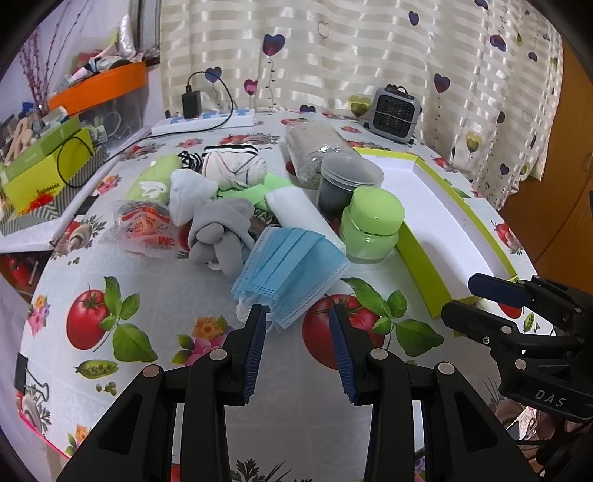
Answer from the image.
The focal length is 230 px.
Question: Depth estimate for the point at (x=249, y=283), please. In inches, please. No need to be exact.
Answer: 6 in

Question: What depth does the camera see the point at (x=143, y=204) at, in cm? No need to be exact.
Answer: 20 cm

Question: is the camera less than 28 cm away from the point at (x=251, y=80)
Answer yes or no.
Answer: no

